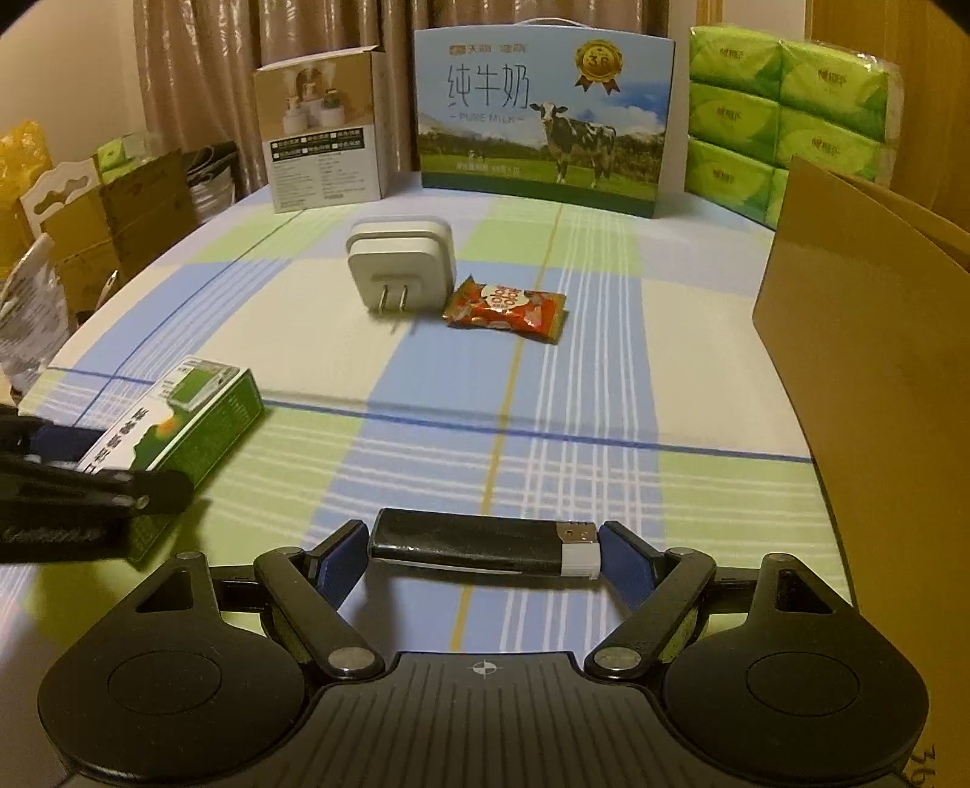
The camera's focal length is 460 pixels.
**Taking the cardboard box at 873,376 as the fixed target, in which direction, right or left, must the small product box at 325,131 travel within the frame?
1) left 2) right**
2)

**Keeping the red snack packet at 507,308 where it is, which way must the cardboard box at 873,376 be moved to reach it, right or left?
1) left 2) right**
1)

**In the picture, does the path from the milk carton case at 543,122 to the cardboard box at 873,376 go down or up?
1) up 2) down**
2)

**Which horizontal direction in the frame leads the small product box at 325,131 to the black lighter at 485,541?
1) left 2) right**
2)

